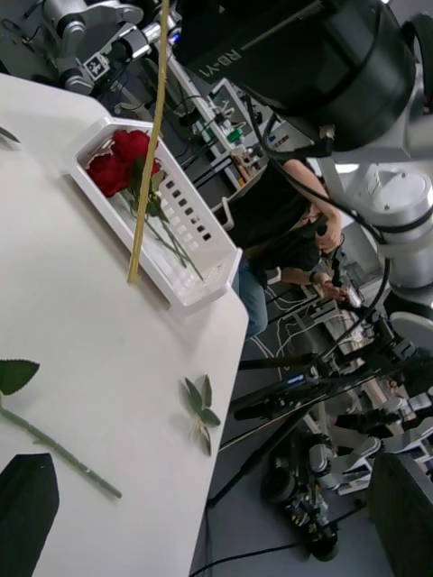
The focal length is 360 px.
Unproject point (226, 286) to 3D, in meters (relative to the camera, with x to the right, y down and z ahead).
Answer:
(0.023, -0.005, 0.670)

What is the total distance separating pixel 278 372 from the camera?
299.6cm

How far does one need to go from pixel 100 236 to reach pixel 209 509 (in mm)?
1480

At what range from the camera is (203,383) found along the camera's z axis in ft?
2.148

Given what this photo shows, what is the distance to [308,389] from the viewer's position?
1.196 m

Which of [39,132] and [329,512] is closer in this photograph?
[39,132]

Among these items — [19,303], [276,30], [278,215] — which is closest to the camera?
[276,30]

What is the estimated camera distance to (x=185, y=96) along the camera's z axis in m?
2.940

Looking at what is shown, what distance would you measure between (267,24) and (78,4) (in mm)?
1978

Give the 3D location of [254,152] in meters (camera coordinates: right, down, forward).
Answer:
(0.324, -1.097, 2.843)

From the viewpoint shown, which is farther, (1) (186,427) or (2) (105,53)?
(2) (105,53)

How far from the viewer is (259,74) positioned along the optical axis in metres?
0.211

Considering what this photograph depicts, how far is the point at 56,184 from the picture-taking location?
585 mm

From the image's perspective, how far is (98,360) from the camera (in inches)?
18.37

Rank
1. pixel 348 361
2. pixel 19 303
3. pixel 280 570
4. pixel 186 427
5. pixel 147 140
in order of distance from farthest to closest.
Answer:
1. pixel 280 570
2. pixel 348 361
3. pixel 147 140
4. pixel 186 427
5. pixel 19 303

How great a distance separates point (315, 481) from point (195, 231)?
2.069m

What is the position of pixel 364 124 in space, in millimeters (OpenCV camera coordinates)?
(104, -114, 243)

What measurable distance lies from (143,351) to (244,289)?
44.46 inches

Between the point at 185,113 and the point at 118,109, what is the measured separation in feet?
1.923

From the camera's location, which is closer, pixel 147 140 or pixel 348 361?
pixel 147 140

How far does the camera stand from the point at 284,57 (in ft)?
0.649

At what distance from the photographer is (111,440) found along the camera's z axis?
1.372ft

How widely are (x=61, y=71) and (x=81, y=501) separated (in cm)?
219.1
